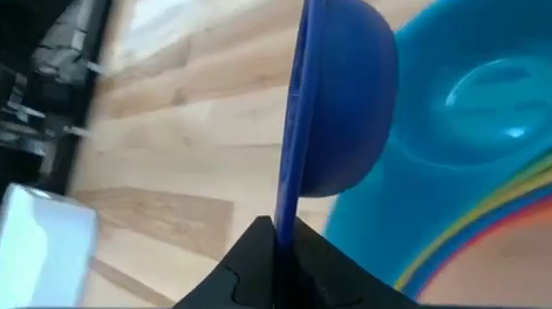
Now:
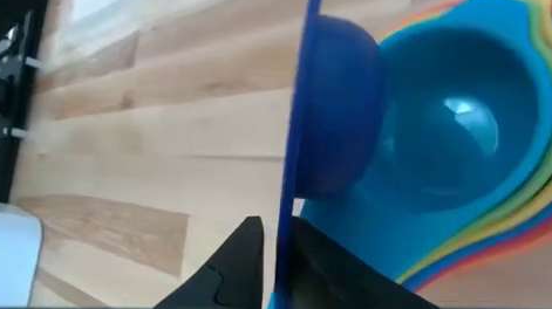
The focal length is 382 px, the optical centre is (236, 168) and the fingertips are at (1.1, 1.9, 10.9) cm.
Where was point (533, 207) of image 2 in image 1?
out of view
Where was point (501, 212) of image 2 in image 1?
[550, 161]
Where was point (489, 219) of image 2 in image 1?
[536, 171]
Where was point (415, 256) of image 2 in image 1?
[445, 222]
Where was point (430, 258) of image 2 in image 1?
[463, 222]
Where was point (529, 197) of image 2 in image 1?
out of view
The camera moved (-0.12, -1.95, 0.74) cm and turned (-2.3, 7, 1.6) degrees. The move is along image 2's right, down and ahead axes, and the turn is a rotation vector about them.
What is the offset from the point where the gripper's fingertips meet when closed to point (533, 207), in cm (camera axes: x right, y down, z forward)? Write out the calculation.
Same point in image 1: out of view, so can't triangulate
Depth by eye ≈ 9.8 cm
Right of the camera ≈ 7.8 cm
Down from the camera ≈ 1.0 cm
Offset = (right, down, depth) - fingertips = (7.8, 1.0, 9.8) - (1.1, 1.9, 10.9) = (6.7, -0.9, -1.1) cm
Between the fingers? no
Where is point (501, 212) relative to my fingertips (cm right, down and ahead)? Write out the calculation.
Same point in image 1: (550, 161)
Lens distortion: small
Corrected for the turn = (550, 161) rotated by (2.3, -7, -1.6) degrees = (479, 139)
Parallax in y = 139 - 212 = -73 px
Pixels from centre = 139 - 168 = -29 px
Depth = (focal length × move down - pixels from centre × move ahead) / parallax = (382 × (-1.95) - (-29) × 0.74) / (-73) = (-744.9 - (-21.46)) / (-73) = -723.44 / (-73) = 9.9 cm
Right of the camera = (x - centre x) × depth / focal length = (501 - 236) × 9.9 / 382 = 6.9 cm
Down from the camera = (y - centre y) × depth / focal length = (212 - 168) × 9.9 / 382 = 1.1 cm
Offset = (right, down, depth) - fingertips = (6.9, 1.1, 9.9) - (1.1, 1.9, 10.9) = (5.8, -0.8, -1.0) cm
Between the fingers? no
